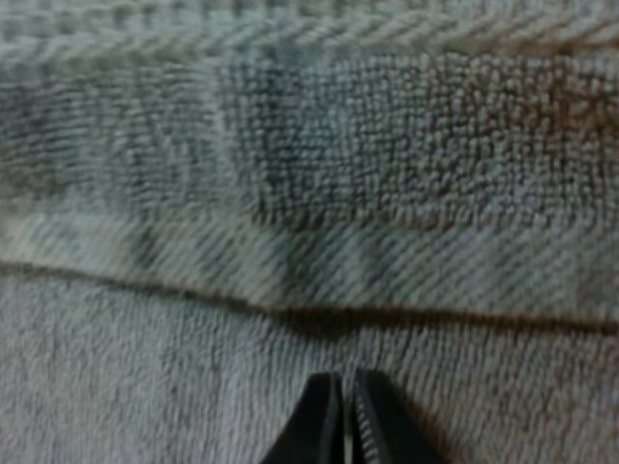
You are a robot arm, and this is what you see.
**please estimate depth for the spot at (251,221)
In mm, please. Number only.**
119

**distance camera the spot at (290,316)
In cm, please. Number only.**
12.6

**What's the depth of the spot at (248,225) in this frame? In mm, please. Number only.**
120

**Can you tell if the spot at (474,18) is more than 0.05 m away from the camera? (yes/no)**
yes

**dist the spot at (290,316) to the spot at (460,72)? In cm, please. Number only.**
5.9

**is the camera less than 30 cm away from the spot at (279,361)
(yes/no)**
yes

